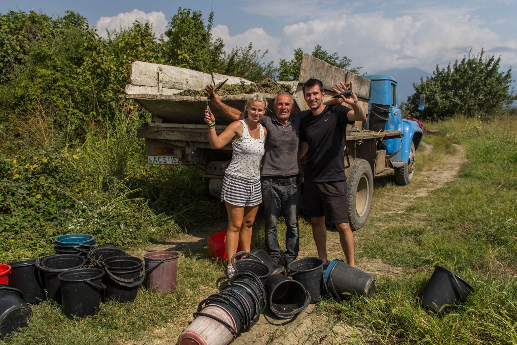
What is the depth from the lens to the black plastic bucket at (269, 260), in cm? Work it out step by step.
Edge pixels: (256, 248), (283, 274)
Physical span parallel to the image plane ≈ 35.4 cm
Apparent span = √((283 - 256)² + (274 - 248)²) = 37 px
Focal length ≈ 360 px
Distance from the camera = focal length · physical span / apparent span = 360 · 35.4 / 37 = 344.4 cm
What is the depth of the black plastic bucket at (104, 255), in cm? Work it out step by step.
Edge pixels: (85, 263), (124, 251)
Physical span parallel to the image plane ≈ 38.2 cm
Apparent span = √((124 - 85)² + (263 - 251)²) = 41 px
Distance from the camera = focal length · physical span / apparent span = 360 · 38.2 / 41 = 335.4 cm
